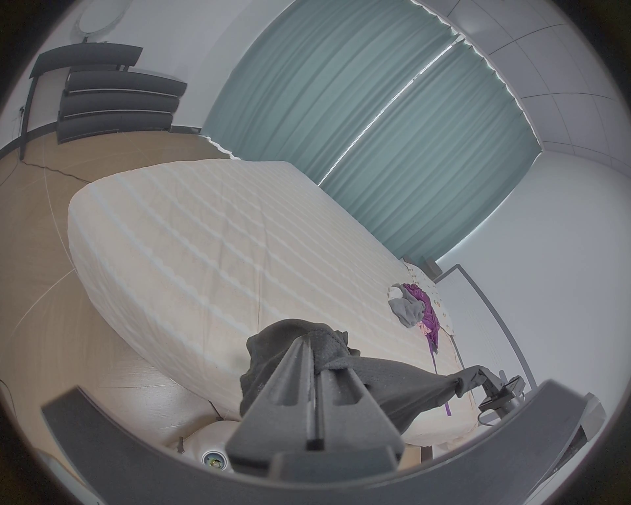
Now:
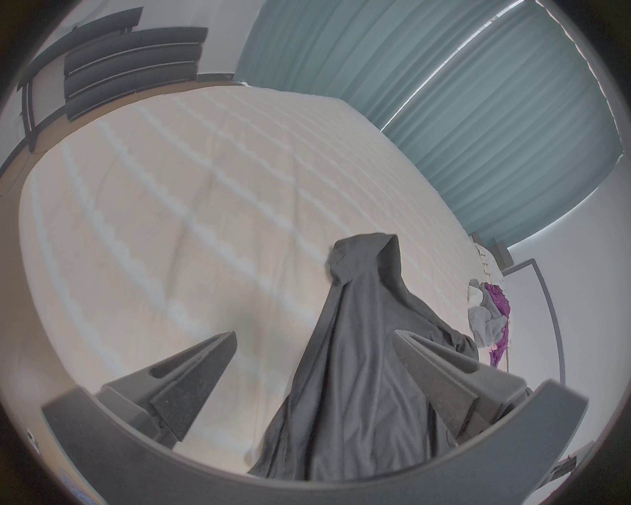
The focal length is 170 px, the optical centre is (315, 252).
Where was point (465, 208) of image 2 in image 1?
[392, 238]
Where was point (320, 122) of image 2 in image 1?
[275, 185]
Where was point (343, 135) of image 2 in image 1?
[290, 193]
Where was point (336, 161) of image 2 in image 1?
[286, 213]
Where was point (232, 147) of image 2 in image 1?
[232, 205]
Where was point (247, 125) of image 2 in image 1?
[236, 191]
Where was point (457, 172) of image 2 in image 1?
[383, 210]
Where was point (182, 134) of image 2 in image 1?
[206, 194]
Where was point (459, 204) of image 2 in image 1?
[387, 235]
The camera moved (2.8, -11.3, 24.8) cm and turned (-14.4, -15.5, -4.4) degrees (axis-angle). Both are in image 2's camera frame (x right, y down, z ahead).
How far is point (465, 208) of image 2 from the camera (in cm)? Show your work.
Match in image 1: (392, 238)
Lens distortion: too large to triangulate
Depth by eye ~ 120.4 cm
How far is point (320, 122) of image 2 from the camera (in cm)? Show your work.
Match in image 1: (275, 185)
Lens distortion: too large to triangulate
Depth by eye ~ 46.4 cm
